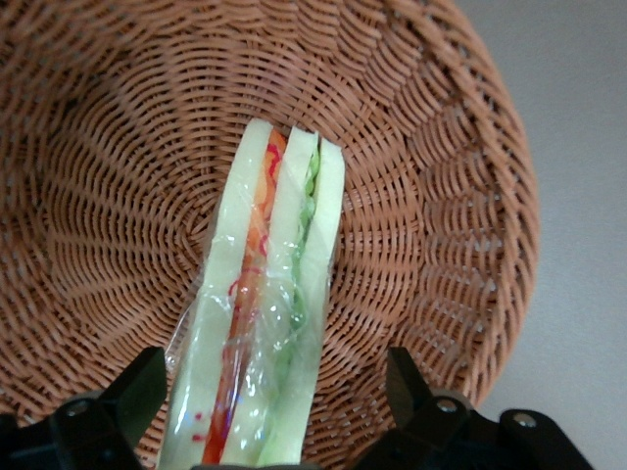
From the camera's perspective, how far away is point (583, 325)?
0.23m

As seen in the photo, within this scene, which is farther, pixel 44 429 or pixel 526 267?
pixel 526 267

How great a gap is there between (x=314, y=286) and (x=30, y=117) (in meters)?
0.17

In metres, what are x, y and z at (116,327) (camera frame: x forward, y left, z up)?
(0.229, 0.121, -0.053)

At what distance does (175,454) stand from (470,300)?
5.63 inches

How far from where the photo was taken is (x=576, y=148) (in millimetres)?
208

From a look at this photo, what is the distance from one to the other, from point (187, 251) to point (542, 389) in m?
0.23

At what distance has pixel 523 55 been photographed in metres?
0.20

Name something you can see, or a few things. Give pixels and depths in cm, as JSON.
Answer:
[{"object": "sandwich", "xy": [265, 323], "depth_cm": 14.0}]

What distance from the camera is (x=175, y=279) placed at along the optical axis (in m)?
0.22

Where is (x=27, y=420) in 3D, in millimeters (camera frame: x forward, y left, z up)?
(210, 160, -100)

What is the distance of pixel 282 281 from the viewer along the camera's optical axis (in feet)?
0.48

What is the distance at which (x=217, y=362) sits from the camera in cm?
13.4

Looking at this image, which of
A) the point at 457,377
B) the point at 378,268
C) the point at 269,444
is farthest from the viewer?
the point at 378,268

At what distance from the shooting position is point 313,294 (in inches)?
5.92

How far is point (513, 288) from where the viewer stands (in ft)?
0.55

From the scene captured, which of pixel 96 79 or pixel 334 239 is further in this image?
pixel 96 79
